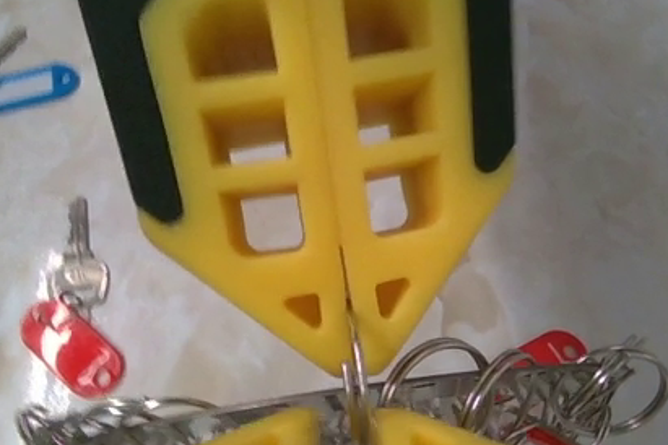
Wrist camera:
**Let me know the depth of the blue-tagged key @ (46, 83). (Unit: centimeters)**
It's about 31.8 cm away.

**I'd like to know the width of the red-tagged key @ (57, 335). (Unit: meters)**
My estimate is 0.021 m.

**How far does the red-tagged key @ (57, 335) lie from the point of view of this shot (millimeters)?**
I'd say 260 mm.

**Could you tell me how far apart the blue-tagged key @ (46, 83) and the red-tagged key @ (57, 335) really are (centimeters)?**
That's roughly 13.1 cm.

